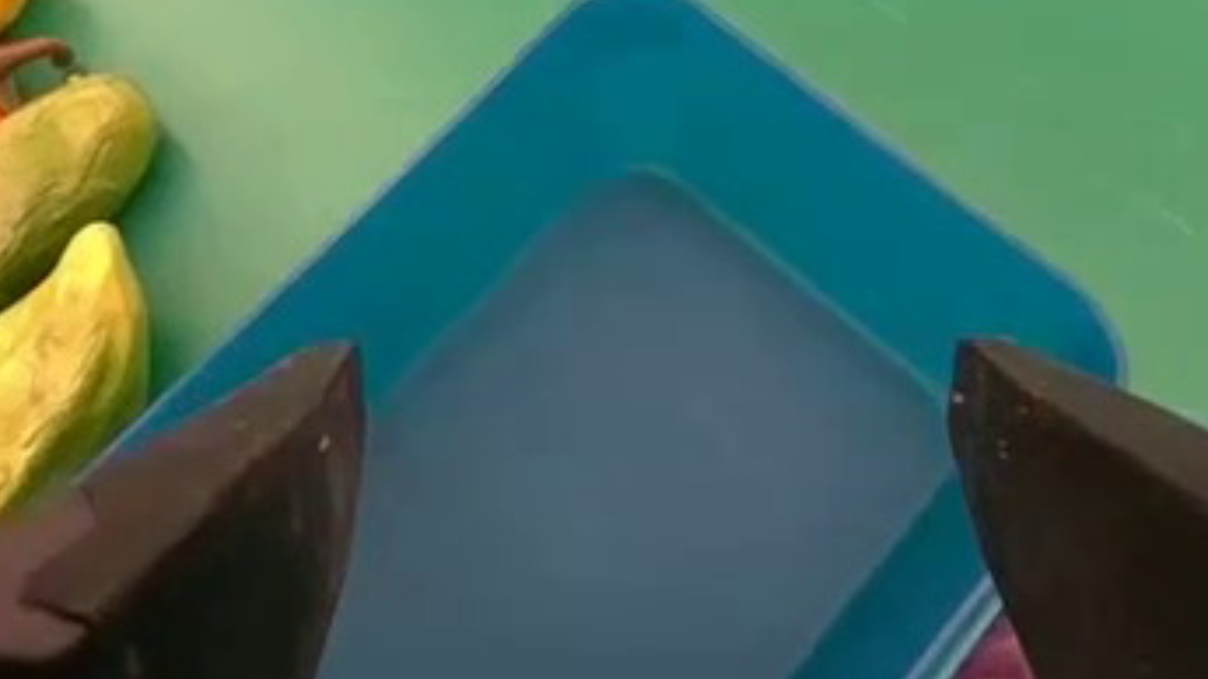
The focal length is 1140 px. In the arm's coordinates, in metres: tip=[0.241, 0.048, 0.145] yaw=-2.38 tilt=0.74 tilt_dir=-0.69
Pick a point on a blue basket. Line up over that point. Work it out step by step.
Blue basket: at (656, 435)
Spot straight below the gripper: (685, 525)
Offset right in the picture ~ -0.006 m
Offset up in the picture ~ 0.021 m
Picture right, in the arm's axes = (cos(yaw), sin(yaw)) = (cos(-2.38), sin(-2.38)) = (-0.724, -0.690)
Picture up, in the arm's axes = (-sin(yaw), cos(yaw)) = (0.690, -0.724)
Move = offset right * picture right + offset up * picture up = -0.006 * (-0.724, -0.690) + 0.021 * (0.690, -0.724) = (0.019, -0.011) m
Goal = tip + move = (0.241, 0.048) + (0.019, -0.011) = (0.260, 0.037) m
Distance to move = sqrt(0.019**2 + (-0.011)**2) = 0.022 m
Lined up before the move (within 0.02 m)? 0.022 >= 0.02, so no
